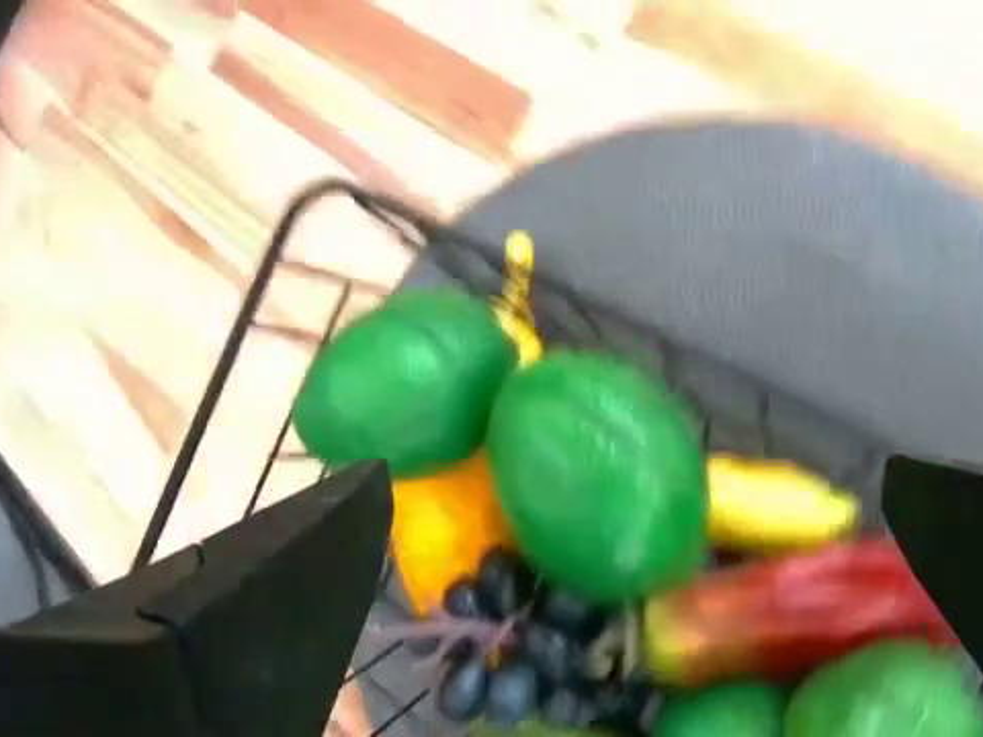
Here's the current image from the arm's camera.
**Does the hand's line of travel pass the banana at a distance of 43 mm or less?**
no

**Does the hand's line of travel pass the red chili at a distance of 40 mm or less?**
no

